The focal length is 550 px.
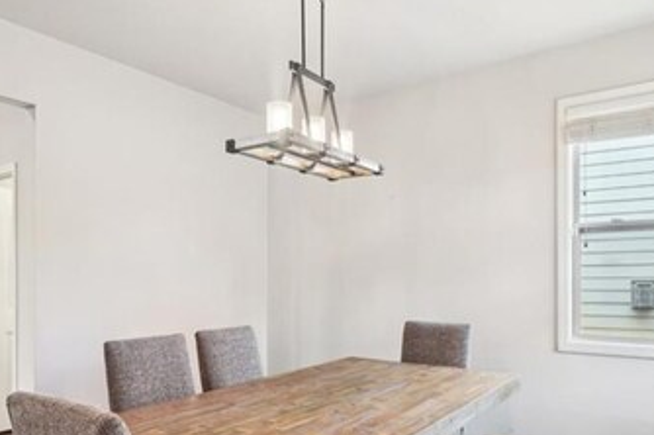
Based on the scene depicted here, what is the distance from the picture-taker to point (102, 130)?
379 centimetres

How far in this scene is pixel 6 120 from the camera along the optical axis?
410cm

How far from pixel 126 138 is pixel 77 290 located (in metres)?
1.15

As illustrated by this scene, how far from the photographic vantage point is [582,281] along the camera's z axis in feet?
12.2

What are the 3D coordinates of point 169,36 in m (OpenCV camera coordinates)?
(-1.01, -1.13, 3.56)

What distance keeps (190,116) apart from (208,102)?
10.0 inches

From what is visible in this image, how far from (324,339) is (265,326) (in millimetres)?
640

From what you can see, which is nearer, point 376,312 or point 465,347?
point 465,347

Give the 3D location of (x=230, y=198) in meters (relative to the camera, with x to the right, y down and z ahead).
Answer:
(-0.86, -0.14, 4.79)

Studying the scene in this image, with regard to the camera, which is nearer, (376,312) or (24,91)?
(24,91)

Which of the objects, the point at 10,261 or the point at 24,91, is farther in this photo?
the point at 10,261

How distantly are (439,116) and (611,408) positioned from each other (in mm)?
2370

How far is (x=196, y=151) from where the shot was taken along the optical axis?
4.52 m

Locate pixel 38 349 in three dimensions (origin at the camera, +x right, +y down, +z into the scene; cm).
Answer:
(-180, 83, 326)

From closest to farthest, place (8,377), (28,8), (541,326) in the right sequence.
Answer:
(28,8), (541,326), (8,377)

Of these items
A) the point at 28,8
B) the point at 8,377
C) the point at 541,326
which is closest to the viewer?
the point at 28,8

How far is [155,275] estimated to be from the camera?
4.05 metres

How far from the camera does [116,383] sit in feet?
8.01

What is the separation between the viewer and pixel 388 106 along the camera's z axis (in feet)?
15.1

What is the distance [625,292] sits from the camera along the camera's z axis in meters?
3.57

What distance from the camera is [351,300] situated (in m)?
4.61

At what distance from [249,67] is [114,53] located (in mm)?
933

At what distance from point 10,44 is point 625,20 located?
12.1 feet
